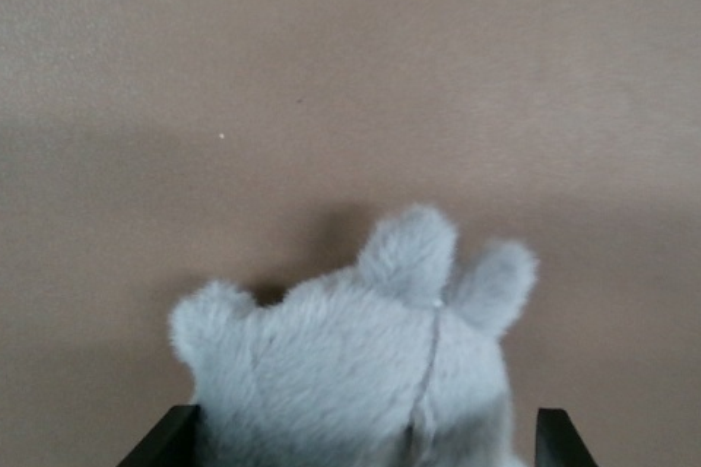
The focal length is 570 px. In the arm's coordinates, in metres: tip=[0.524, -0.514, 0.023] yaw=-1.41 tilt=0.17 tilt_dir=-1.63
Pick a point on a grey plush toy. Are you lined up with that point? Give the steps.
Grey plush toy: pixel (355, 431)
Going straight down, the gripper lands at: (369, 440)
Offset right in the image ≈ -0.006 m
Offset up in the image ≈ 0.019 m
Image right, in the arm's axes = (cos(yaw), sin(yaw)) = (cos(-1.41), sin(-1.41)) = (0.160, -0.987)
Image up, in the arm's axes = (-sin(yaw), cos(yaw)) = (0.987, 0.160)
Move = offset right × image right + offset up × image up = -0.006 × (0.160, -0.987) + 0.019 × (0.987, 0.160) = (0.018, 0.009) m
Goal = tip + move = (0.524, -0.514) + (0.018, 0.009) = (0.542, -0.505) m
Distance to move = √(0.018² + 0.009²) = 0.02012 m
Lined up (within 0.02 m)? 0.02012 ≥ 0.02, so no
